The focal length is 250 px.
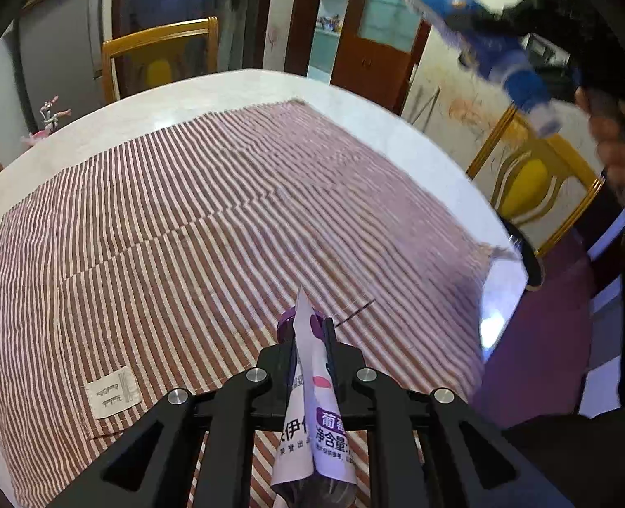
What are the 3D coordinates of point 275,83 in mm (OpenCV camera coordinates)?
(-88, -417, 517)

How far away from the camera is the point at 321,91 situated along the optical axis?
518 mm

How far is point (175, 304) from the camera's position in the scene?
0.557 ft

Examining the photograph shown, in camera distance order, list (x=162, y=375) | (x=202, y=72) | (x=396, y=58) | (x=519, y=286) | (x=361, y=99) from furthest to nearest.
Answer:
(x=396, y=58) > (x=202, y=72) > (x=361, y=99) > (x=519, y=286) > (x=162, y=375)

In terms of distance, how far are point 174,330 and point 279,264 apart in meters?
0.098

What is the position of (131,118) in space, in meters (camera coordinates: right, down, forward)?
(-0.354, -0.270, 0.352)

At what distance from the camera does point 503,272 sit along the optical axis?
258mm

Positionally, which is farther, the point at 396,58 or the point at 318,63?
the point at 318,63

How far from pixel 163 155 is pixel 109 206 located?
10.5 centimetres

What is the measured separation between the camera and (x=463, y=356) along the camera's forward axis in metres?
0.183

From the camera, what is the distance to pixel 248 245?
21.3 cm

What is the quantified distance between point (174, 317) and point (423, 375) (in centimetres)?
19.4

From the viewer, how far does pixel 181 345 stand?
0.500 ft

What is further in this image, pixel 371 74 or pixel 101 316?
pixel 371 74

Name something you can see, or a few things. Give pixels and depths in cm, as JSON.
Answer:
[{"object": "striped cloth", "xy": [185, 229], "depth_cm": 21.2}, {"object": "purple-white pouch", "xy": [318, 409], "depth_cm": 6.0}]

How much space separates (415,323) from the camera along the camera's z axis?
0.642 feet

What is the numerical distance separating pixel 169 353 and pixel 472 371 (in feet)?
0.806

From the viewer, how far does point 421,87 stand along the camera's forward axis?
136.9cm
